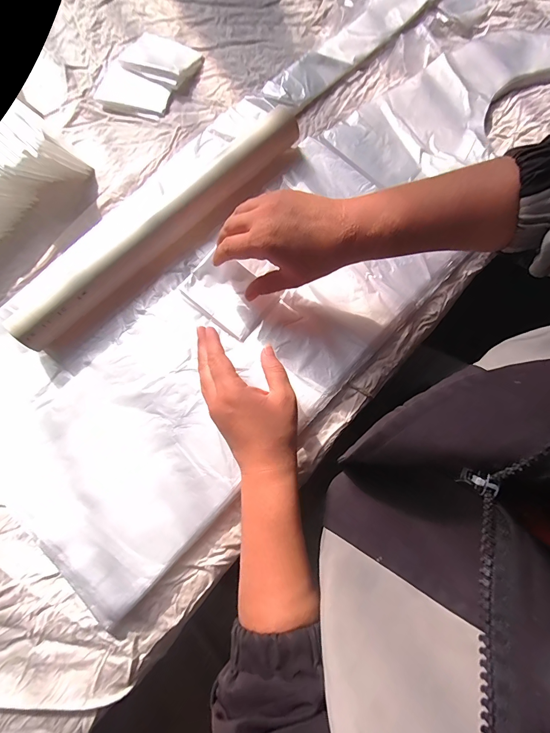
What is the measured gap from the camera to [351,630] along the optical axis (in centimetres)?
17.4

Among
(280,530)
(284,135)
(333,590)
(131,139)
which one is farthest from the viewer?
(131,139)

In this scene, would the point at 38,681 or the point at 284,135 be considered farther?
the point at 284,135

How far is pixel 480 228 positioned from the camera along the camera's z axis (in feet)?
0.820

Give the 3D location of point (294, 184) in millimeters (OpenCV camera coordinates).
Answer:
(22, -210, 388)

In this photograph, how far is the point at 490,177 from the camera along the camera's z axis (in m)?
0.244

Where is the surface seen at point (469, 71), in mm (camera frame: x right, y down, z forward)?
(235, -356, 407)

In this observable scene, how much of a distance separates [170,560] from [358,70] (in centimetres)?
59.1

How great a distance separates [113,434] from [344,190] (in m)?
0.358

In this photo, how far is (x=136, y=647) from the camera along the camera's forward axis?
301 millimetres

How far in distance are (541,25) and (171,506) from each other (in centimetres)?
72.9

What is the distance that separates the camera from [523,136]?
404mm

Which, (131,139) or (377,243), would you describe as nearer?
(377,243)

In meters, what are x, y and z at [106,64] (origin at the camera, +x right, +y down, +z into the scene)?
(-0.214, -0.384, 0.428)

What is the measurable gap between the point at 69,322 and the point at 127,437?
0.412ft

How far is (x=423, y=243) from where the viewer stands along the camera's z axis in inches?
10.54

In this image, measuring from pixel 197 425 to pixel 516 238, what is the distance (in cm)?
31.0

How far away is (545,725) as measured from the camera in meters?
0.096

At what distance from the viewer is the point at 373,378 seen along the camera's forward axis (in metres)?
0.352

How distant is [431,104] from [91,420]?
1.718 feet

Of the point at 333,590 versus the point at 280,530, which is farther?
the point at 280,530

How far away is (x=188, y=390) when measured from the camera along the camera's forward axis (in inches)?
13.23

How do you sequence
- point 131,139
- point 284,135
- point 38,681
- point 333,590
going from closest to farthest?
point 333,590 < point 38,681 < point 284,135 < point 131,139
